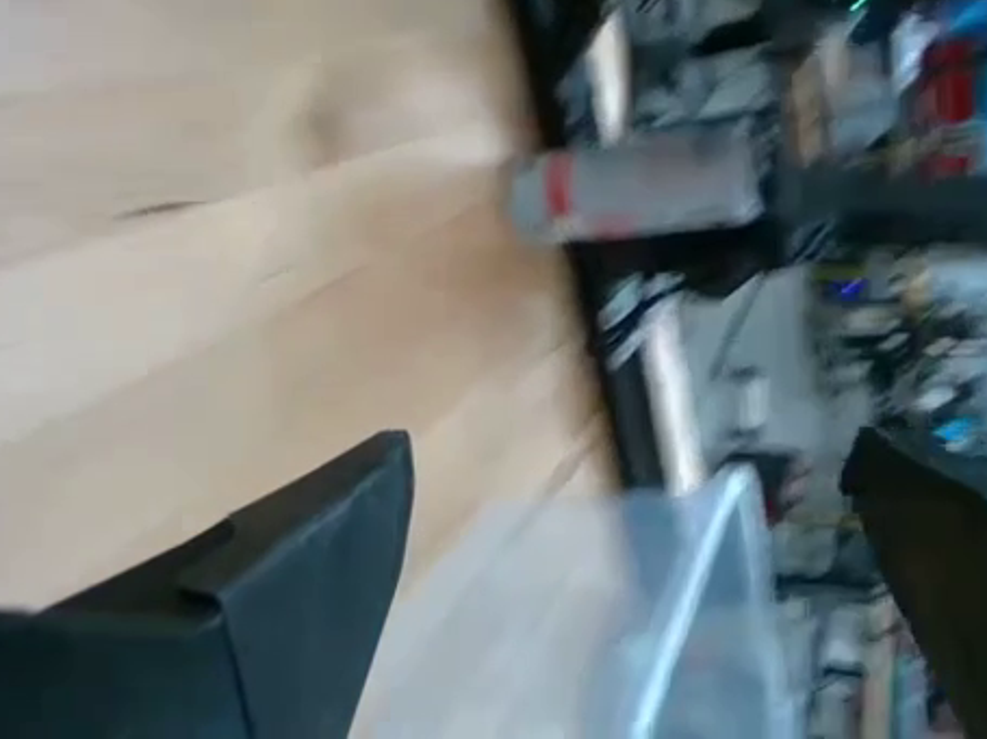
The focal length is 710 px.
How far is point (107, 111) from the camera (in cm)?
23.0
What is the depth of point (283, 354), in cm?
28.9
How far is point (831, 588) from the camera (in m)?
3.345
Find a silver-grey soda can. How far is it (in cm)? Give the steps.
Location: (662, 185)
Edge pixels: (511, 202), (755, 172)
Span in pixels = √((755 - 511)² + (202 - 172)²) = 246 px
Actual span ≈ 14.5 cm
Distance from the camera = focal length · actual span / span in pixels = 710 · 14.5 / 246 = 41.8 cm
